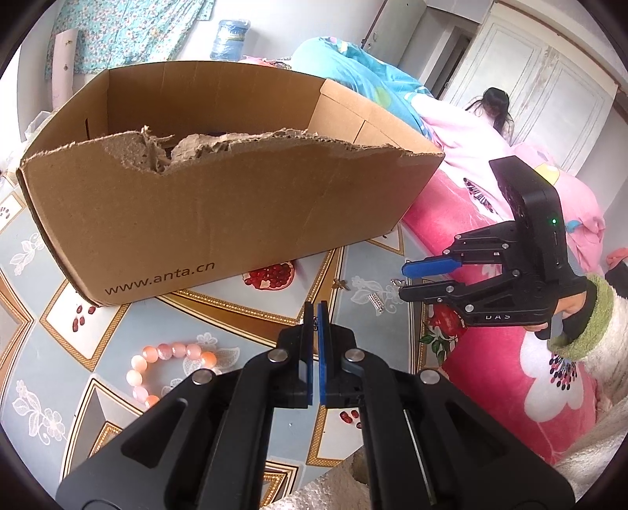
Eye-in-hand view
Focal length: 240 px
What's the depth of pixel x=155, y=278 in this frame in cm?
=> Its depth is about 12.1 cm.
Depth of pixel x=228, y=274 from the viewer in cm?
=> Maybe 16.1 cm.
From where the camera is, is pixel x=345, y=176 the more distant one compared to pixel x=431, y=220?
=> no
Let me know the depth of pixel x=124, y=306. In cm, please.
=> Roughly 11.9 cm.
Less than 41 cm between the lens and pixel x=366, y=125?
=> yes
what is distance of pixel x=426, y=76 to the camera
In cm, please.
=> It's about 255.7 cm away.
